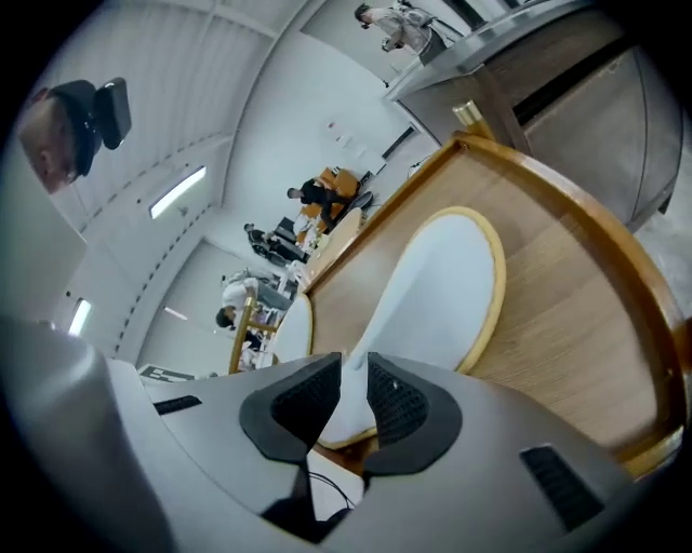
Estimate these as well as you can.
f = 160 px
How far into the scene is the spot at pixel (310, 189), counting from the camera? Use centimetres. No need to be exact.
Around 242 centimetres

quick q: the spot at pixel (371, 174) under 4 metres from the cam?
Yes

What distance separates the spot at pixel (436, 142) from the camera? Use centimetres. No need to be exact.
Around 43 centimetres

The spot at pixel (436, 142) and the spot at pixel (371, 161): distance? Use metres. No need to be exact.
Around 2.39 metres

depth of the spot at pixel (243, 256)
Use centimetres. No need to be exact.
Around 328 centimetres

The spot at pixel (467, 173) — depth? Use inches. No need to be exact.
Around 5 inches

